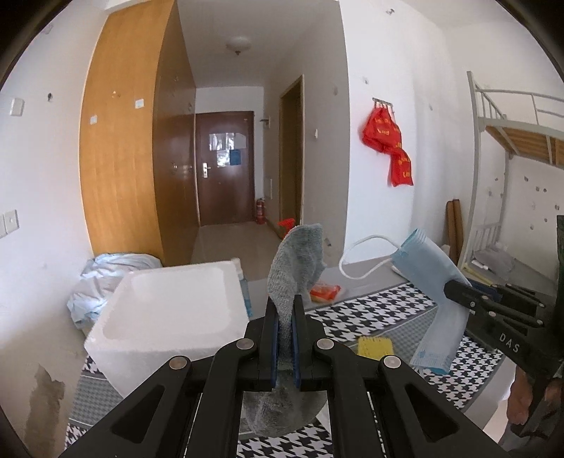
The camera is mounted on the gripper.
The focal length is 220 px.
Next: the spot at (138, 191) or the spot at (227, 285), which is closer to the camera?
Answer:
The spot at (227, 285).
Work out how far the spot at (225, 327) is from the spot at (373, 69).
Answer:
1836 mm.
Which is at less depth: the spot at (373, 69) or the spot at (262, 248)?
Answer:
The spot at (373, 69).
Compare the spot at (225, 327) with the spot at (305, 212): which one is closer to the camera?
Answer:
The spot at (225, 327).
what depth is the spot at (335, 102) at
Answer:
1348 mm.
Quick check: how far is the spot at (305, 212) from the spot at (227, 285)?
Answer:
2004 mm.
